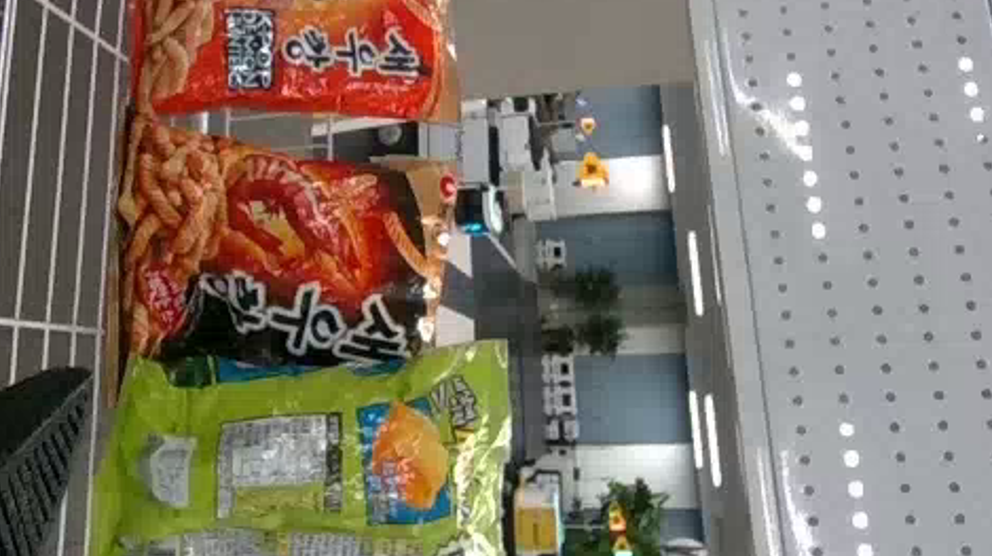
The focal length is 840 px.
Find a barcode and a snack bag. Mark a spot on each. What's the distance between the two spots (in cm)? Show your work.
Barcode: pixel (163, 554), depth ≈ 44.3 cm
Snack bag: pixel (314, 495), depth ≈ 44.1 cm
Offset across the image ≈ 8.7 cm
Depth offset = 44.3 − 44.1 = 0.2 cm
Distance = √(offset across the image² + depth offset²) = √(8.7² + 0.2²) = 8.7 cm
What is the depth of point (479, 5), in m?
1.859
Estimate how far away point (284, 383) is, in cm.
45.3
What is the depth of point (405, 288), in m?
0.497
